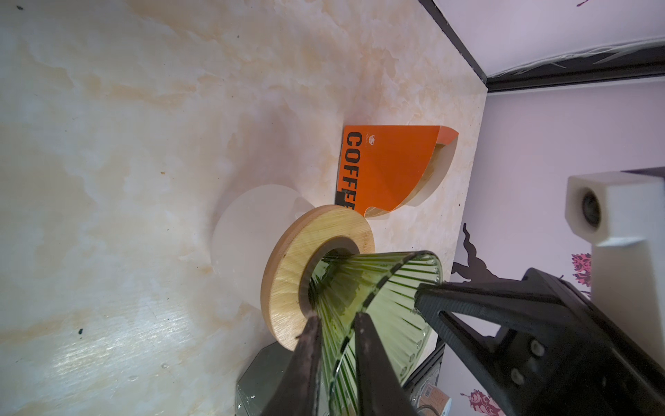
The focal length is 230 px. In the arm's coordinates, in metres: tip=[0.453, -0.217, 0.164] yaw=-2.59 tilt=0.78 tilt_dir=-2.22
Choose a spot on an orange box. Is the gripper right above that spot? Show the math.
Orange box: at (388, 165)
Where the gripper would land: (268, 277)
Gap right in the image ≈ 0.149 m
Gap up in the image ≈ 0.050 m
Image right, in the arm's axes = (cos(yaw), sin(yaw)) = (cos(-2.59), sin(-2.59)) = (-0.852, -0.524)
Image up, in the arm's axes = (-sin(yaw), cos(yaw)) = (0.524, -0.852)
Move = gap right · image right + gap up · image up = 0.149 · (-0.852, -0.524) + 0.050 · (0.524, -0.852) = (-0.101, -0.121) m
Goal = tip + move = (0.453, -0.217) + (-0.101, -0.121) = (0.352, -0.338) m
Distance to move = √((-0.101)² + (-0.121)²) = 0.158 m
Lined up (within 0.02 m)? 0.158 ≥ 0.02, so no
